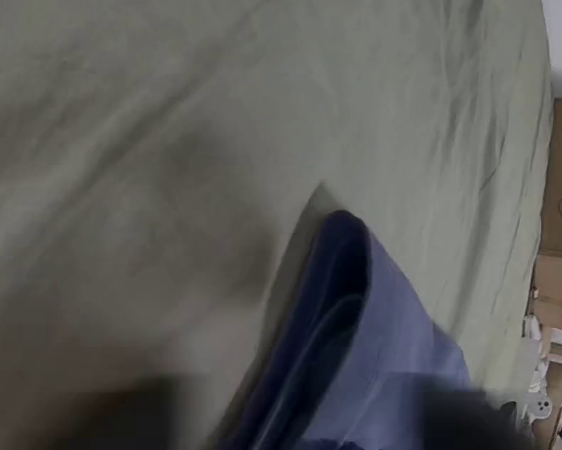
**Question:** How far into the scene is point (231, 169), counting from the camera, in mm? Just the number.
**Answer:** 117

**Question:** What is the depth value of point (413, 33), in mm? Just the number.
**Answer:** 201

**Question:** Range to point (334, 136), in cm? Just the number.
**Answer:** 15.5

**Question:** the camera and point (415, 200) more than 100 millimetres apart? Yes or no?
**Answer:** Yes

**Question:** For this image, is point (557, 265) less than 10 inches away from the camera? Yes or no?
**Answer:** No

